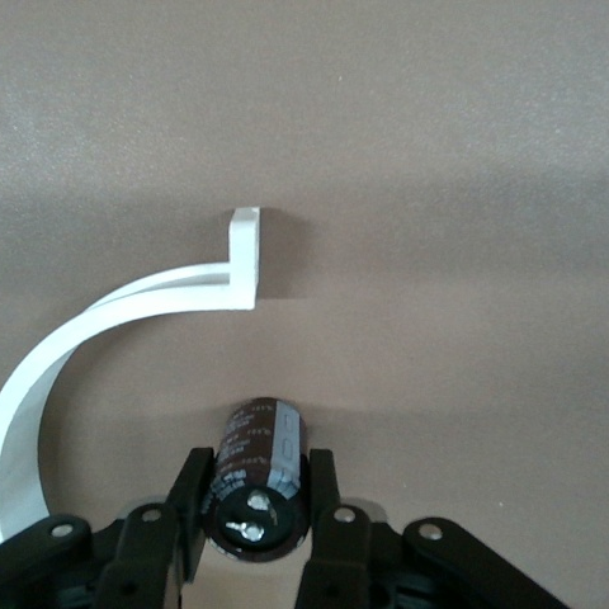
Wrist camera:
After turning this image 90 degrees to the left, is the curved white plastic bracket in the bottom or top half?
Bottom
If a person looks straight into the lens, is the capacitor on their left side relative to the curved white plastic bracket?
Yes
